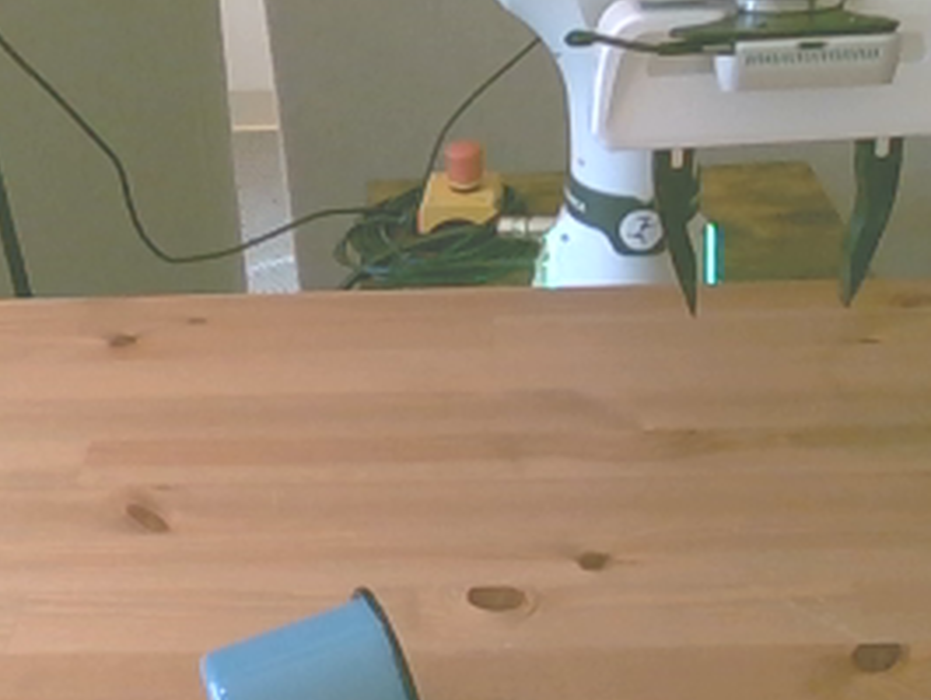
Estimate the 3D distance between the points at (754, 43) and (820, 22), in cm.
3.4
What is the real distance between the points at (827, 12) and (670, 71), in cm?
8.1
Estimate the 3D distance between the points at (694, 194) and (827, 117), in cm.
7.8
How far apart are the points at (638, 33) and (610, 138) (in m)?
0.06
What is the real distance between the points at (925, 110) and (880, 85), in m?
0.03
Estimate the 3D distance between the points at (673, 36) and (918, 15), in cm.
12.2
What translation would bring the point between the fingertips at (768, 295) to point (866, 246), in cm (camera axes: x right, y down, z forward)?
4.7, -2.5, -2.6
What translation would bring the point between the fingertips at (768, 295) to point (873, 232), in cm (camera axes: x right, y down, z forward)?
4.9, -3.2, -3.0
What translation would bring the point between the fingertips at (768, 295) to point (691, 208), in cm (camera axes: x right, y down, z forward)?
-5.0, -4.5, -3.4
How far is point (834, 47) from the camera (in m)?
0.70
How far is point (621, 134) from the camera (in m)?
0.71
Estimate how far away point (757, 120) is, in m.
0.71
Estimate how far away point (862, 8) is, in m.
0.69
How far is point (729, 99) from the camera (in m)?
0.71
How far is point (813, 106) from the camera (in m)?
0.71
